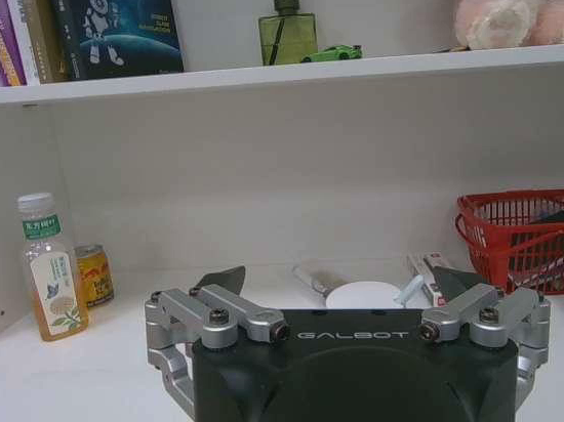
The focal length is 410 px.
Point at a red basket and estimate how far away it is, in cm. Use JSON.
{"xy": [515, 252], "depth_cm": 55.8}
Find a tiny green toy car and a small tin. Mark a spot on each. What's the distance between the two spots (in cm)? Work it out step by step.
Tiny green toy car: at (339, 52), depth ≈ 49.4 cm
Small tin: at (90, 257), depth ≈ 63.3 cm
Gap across the image ≈ 47.5 cm
Depth gap = 63.3 - 49.4 = 13.9 cm
Total distance = √(gap across the image² + depth gap²) = √(47.5² + 13.9²) = 49.5 cm
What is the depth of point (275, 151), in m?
0.72
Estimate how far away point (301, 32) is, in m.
0.63
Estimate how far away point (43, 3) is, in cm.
49.7
